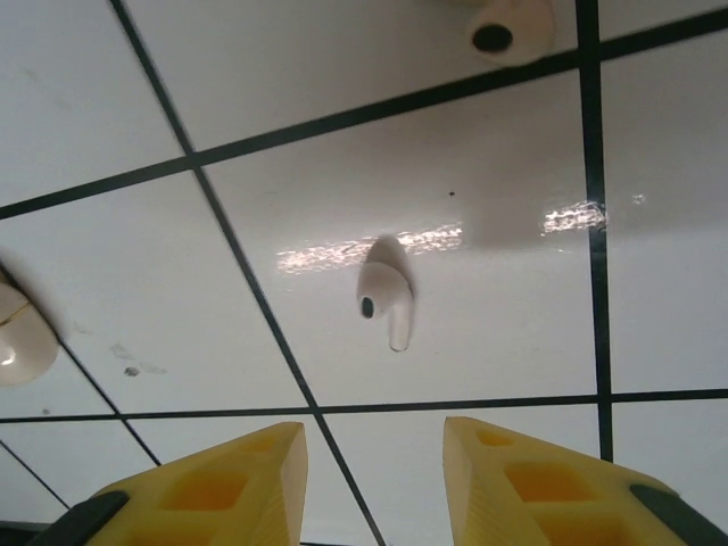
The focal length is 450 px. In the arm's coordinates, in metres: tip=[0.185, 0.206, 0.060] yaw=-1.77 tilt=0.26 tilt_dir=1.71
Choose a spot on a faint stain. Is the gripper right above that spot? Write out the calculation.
Faint stain: at (117, 349)
Where the gripper would land: (411, 307)
Error right in the picture ≈ -0.117 m
Error up in the picture ≈ -0.037 m
Picture right, in the arm's axes = (cos(yaw), sin(yaw)) = (cos(-1.77), sin(-1.77)) = (-0.198, -0.980)
Picture up, in the arm's axes = (-sin(yaw), cos(yaw)) = (0.980, -0.198)
Move = error right × picture right + error up × picture up = -0.117 × (-0.198, -0.980) + (-0.037) × (0.980, -0.198) = (-0.013, 0.122) m
Target = tip + move = (0.185, 0.206) + (-0.013, 0.122) = (0.172, 0.328) m
Distance to move = √((-0.013)² + 0.122²) = 0.123 m
Lined up (within 0.02 m)? 0.123 ≥ 0.02, so no
